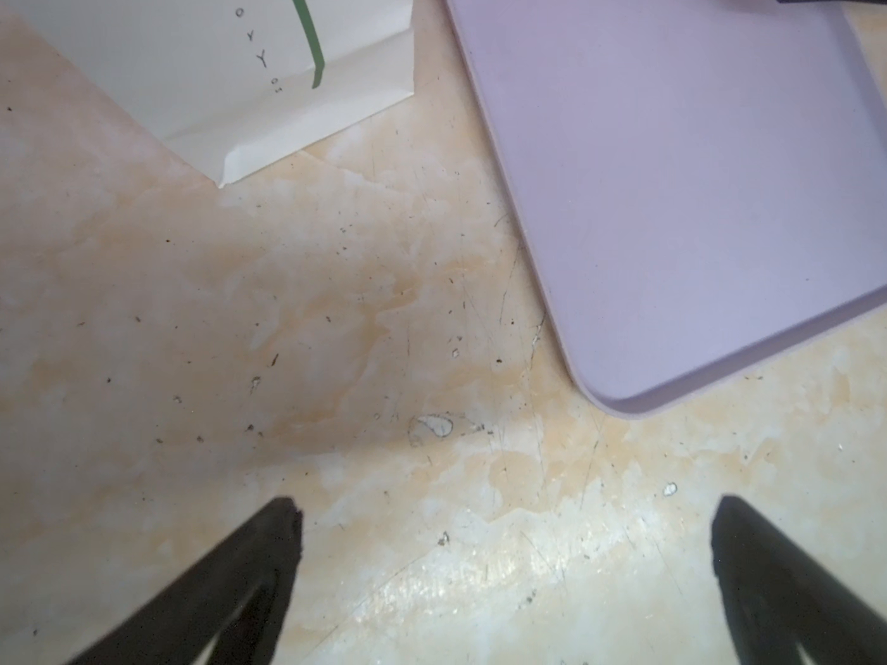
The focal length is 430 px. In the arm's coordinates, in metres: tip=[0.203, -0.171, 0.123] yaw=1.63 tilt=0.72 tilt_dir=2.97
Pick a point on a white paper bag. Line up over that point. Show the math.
White paper bag: pixel (232, 17)
Spot straight below the gripper: (454, 453)
Error right in the picture ≈ -0.081 m
Error up in the picture ≈ 0.136 m
Picture right, in the arm's axes = (cos(yaw), sin(yaw)) = (cos(1.63), sin(1.63)) = (-0.059, 0.998)
Picture up, in the arm's axes = (-sin(yaw), cos(yaw)) = (-0.998, -0.059)
Move = error right × picture right + error up × picture up = -0.081 × (-0.059, 0.998) + 0.136 × (-0.998, -0.059) = (-0.131, -0.089) m
Target = tip + move = (0.203, -0.171) + (-0.131, -0.089) = (0.072, -0.260) m
Distance to move = √((-0.131)² + (-0.089)²) = 0.158 m
Lined up already (within 0.02 m)? 0.158 ≥ 0.02, so no
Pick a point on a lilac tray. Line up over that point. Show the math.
Lilac tray: pixel (722, 207)
Spot straight below the gripper: (454, 453)
Error right in the picture ≈ 0.156 m
Error up in the picture ≈ 0.126 m
Picture right, in the arm's axes = (cos(yaw), sin(yaw)) = (cos(1.63), sin(1.63)) = (-0.059, 0.998)
Picture up, in the arm's axes = (-sin(yaw), cos(yaw)) = (-0.998, -0.059)
Move = error right × picture right + error up × picture up = 0.156 × (-0.059, 0.998) + 0.126 × (-0.998, -0.059) = (-0.135, 0.148) m
Target = tip + move = (0.203, -0.171) + (-0.135, 0.148) = (0.068, -0.023) m
Distance to move = √((-0.135)² + 0.148²) = 0.200 m
Lined up already (within 0.02 m)? 0.200 ≥ 0.02, so no
